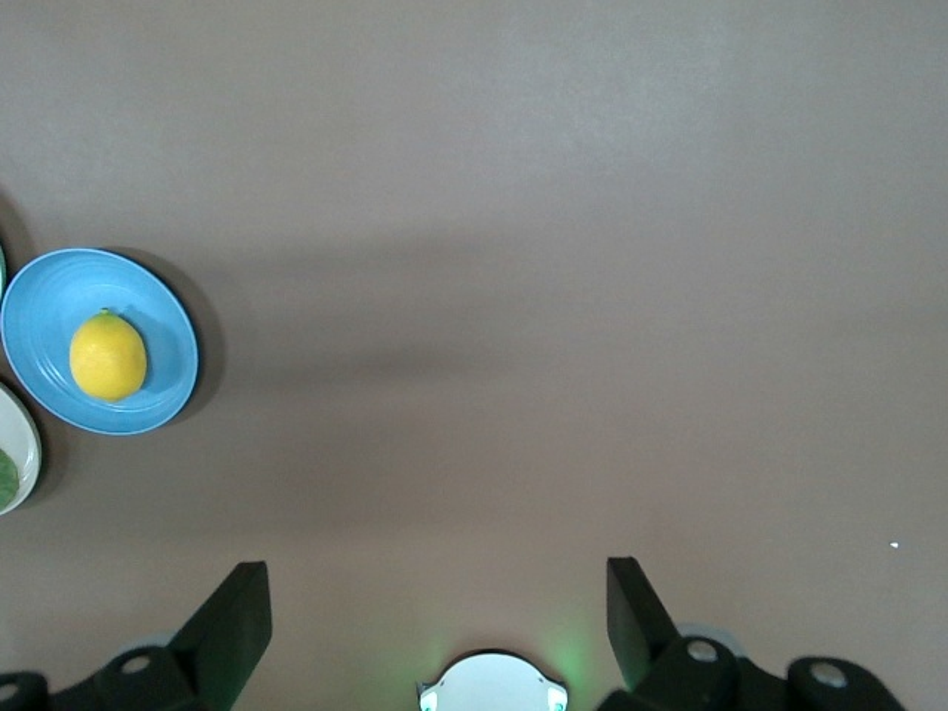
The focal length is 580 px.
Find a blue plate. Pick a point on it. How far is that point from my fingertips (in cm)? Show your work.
Where the fingertips would meet: at (439, 566), depth ≈ 16.4 cm
Blue plate: at (40, 320), depth ≈ 58.1 cm
Forward = object depth − fingertip depth = 58.1 − 16.4 = 41.7 cm
Right of the fingertips ≈ -43.7 cm
Down from the fingertips ≈ -9.8 cm
Distance = √(forward² + right² + down²) = √(41.7² + (-43.7)² + (-9.8)²) = 61.2 cm
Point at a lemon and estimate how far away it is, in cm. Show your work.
Pixel: (108, 357)
Edge pixels: (84, 323), (131, 394)
Size in the image = √((131 − 84)² + (394 − 323)²) = 85 px
Physical size ≈ 7.9 cm
Distance = focal length × physical size / size in the image = 580 × 7.9 / 85 = 53.9 cm
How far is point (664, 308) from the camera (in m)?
0.575
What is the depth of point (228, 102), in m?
0.526
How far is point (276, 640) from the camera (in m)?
0.719
